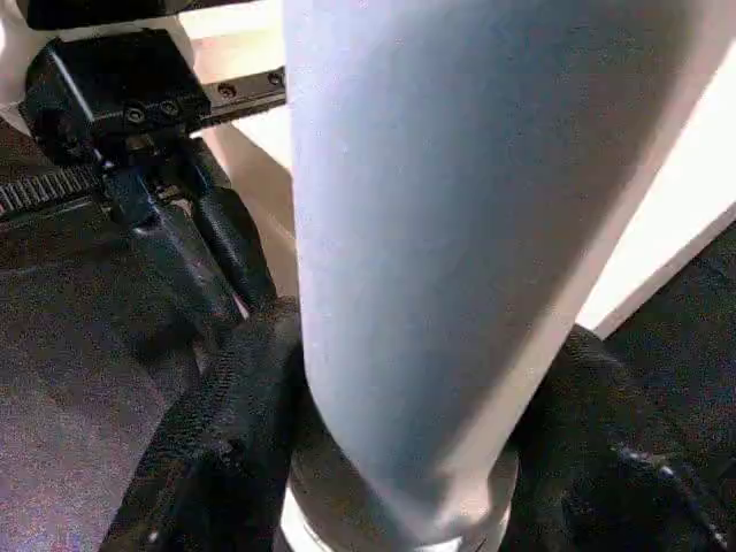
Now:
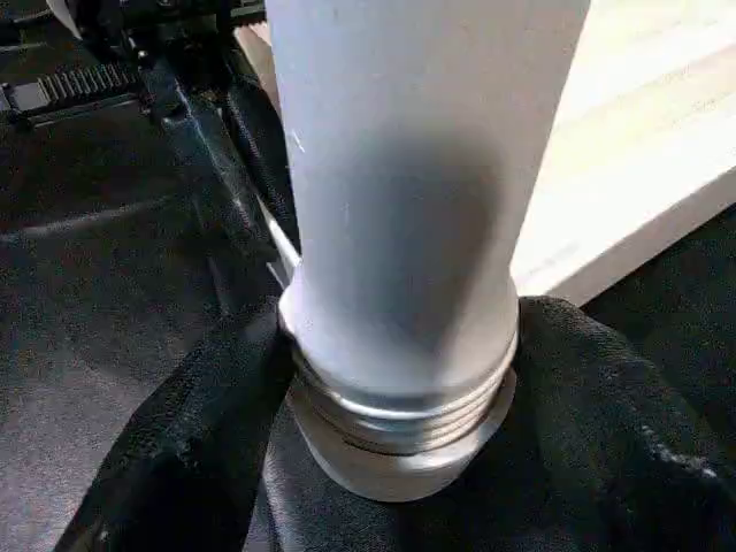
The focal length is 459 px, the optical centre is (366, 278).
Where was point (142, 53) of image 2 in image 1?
[108, 164]
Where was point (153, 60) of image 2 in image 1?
[120, 170]
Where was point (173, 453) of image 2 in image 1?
on the gripper
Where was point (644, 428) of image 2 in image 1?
on the gripper
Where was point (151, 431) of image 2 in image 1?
on the gripper
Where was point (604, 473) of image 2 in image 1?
on the gripper
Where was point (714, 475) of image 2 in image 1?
on the gripper
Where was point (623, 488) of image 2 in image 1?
on the gripper
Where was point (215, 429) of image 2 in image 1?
on the gripper
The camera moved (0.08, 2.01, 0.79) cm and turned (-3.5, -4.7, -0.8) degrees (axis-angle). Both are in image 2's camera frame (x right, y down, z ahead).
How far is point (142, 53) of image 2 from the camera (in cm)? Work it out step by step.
Match in image 1: (108, 164)
Lens distortion: small
With the camera's turn undone = (108, 164) rotated by (3.5, 4.7, 0.8) degrees = (153, 136)
Disparity in y = 136 - 53 = 83 px
Pixels from centre = 136 - 278 = -142 px
Depth = (focal length · move down - pixels from centre · move ahead) / disparity = (459 · 2.01 - (-142) · 0.79) / 83 = (922.59 - (-112.18)) / 83 = 1034.77 / 83 = 12.5 cm
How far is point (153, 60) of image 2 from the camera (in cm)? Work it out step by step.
Match in image 1: (120, 170)
Lens distortion: small
With the camera's turn undone = (120, 170) rotated by (3.5, 4.7, 0.8) degrees = (165, 142)
Disparity in y = 142 - 60 = 82 px
Pixels from centre = 142 - 278 = -136 px
Depth = (focal length · move down - pixels from centre · move ahead) / disparity = (459 · 2.01 - (-136) · 0.79) / 82 = (922.59 - (-107.44)) / 82 = 1030.03 / 82 = 12.6 cm
